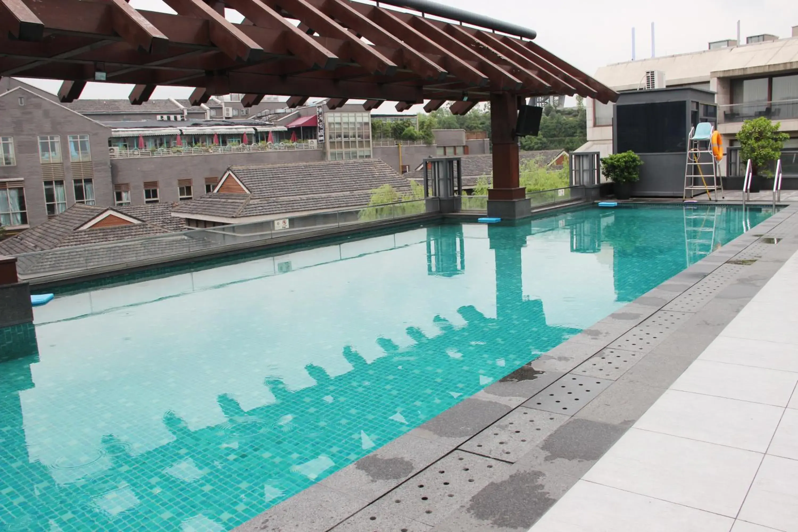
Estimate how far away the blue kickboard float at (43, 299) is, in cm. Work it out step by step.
Edges: (30, 300), (53, 298)
Physical span ≈ 34.9 cm
Span in pixels = √((53 - 30)² + (300 - 298)²) = 23 px
Focal length ≈ 660 px
Distance = focal length · physical span / span in pixels = 660 · 34.9 / 23 = 1001.5 cm
